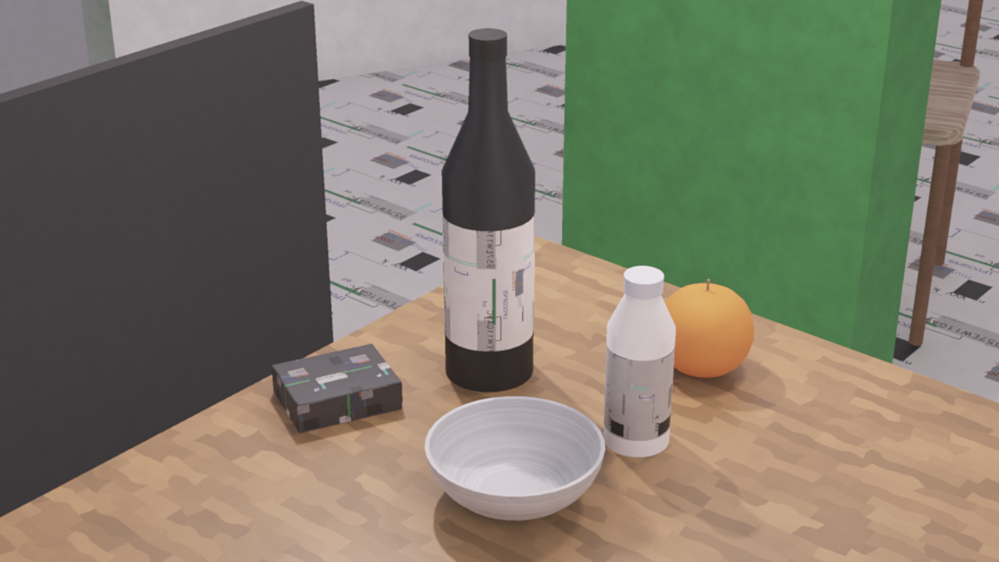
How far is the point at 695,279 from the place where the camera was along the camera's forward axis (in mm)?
2617

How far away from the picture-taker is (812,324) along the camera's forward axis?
248.9 cm

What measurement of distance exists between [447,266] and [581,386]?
0.512 feet

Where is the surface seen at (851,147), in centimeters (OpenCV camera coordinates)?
(53.4, -20.2, 232.3)

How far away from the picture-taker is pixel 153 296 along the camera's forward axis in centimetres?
162.1

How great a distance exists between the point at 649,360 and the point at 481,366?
17.4 cm

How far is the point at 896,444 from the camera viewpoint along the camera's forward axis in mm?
1220

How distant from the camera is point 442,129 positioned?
410.1 cm

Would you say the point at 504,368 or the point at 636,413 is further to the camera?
the point at 504,368

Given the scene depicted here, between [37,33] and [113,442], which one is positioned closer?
[113,442]

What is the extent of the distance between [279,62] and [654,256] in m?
1.137

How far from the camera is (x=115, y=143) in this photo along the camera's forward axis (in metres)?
1.521

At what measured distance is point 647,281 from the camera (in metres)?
1.151

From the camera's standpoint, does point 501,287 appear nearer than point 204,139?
Yes

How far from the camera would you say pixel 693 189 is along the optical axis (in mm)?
2550

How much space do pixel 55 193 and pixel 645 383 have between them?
64.5 centimetres

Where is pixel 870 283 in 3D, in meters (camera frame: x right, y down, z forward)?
(0.590, 0.004, 2.438)
